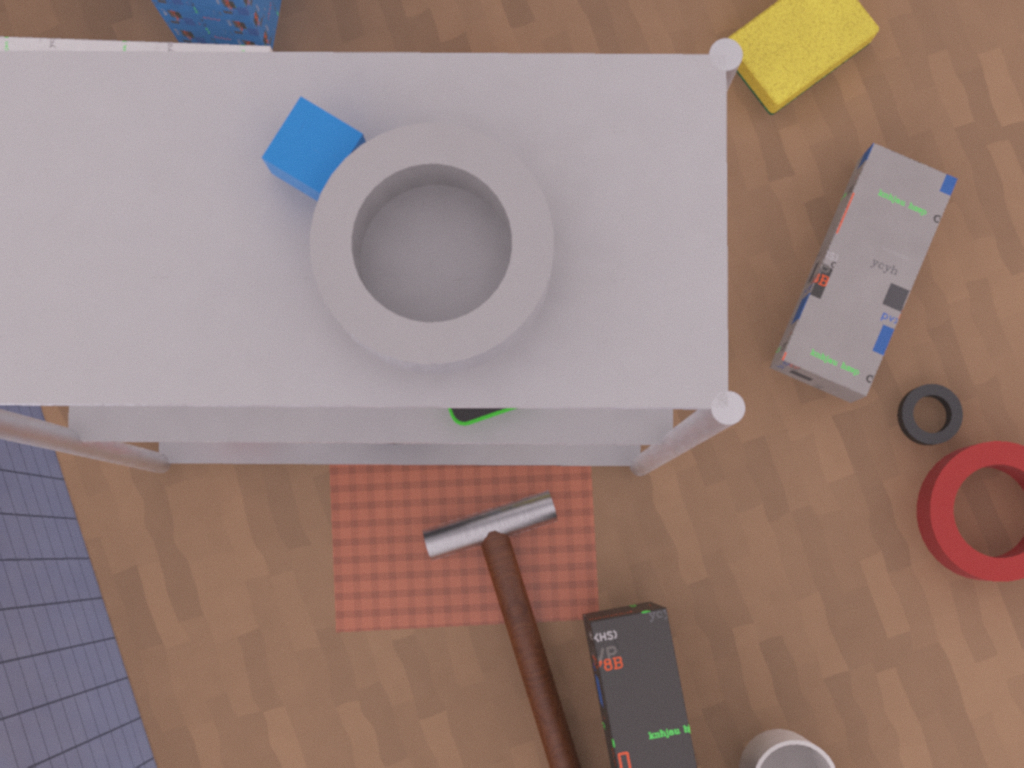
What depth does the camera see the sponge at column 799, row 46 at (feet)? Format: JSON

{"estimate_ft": 4.7}

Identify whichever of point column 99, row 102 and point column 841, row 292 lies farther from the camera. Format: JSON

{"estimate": "point column 841, row 292"}

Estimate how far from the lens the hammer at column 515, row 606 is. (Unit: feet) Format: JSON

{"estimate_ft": 4.6}

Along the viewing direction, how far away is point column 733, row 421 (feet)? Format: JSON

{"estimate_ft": 2.8}

